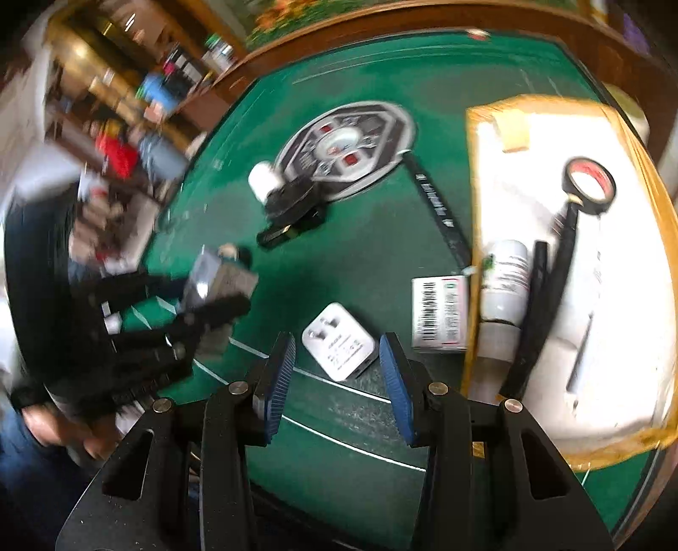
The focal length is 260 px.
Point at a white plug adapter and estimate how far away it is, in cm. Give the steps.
Pixel: (339, 341)
Edges: (318, 364), (360, 324)
Apparent span = √((360 − 318)² + (364 − 324)²) = 58 px
Real span ≈ 4.3 cm
Distance = focal length × real span ÷ apparent span = 260 × 4.3 ÷ 58 = 19.3 cm
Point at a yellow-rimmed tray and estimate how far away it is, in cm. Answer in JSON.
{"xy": [479, 202], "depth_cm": 19.1}
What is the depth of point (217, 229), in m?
0.344
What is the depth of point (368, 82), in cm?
33.8
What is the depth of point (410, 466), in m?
0.145
